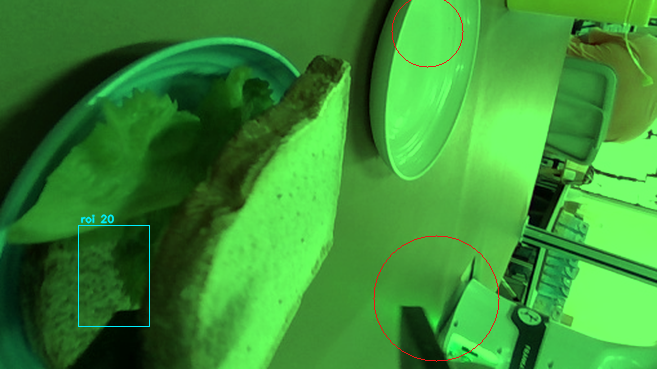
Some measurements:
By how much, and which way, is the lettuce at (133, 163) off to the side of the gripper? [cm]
left: 4.8 cm

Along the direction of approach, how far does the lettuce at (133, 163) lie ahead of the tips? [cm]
about 1.0 cm

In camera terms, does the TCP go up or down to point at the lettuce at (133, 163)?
up

